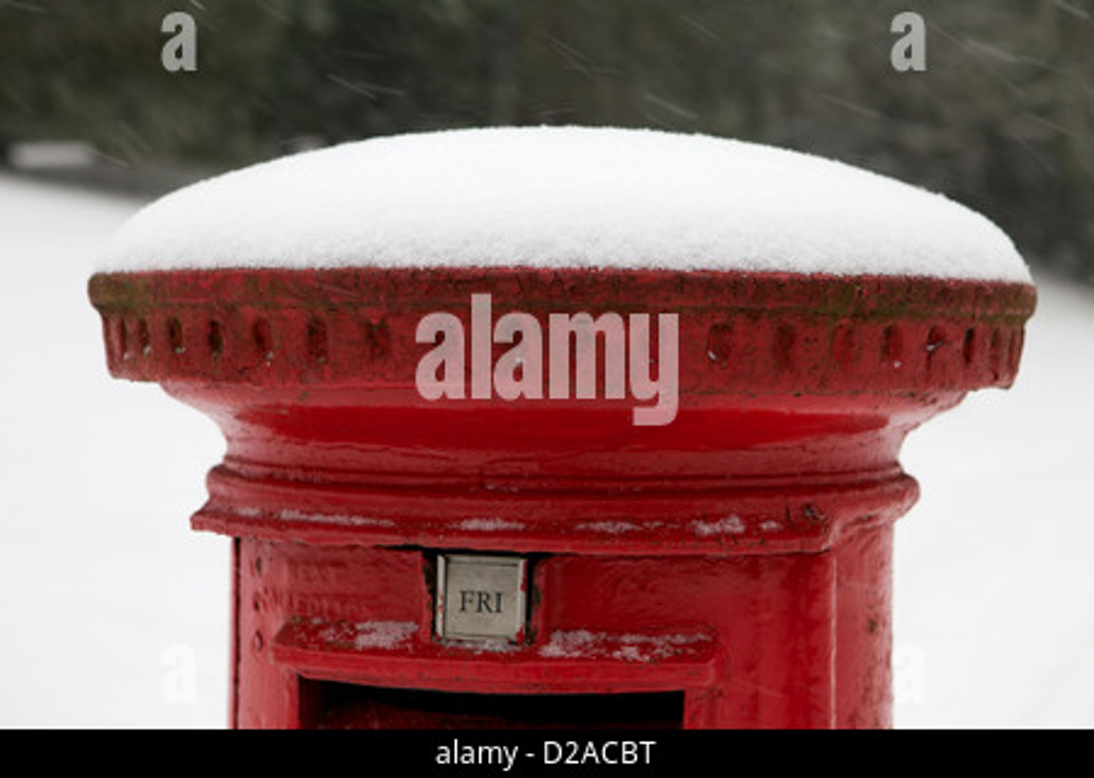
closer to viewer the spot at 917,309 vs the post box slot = the spot at 917,309
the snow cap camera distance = 3.9 ft
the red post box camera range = 4.2 ft
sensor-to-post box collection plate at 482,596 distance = 4.2 ft
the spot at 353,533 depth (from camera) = 4.2 ft
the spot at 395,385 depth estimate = 3.9 ft
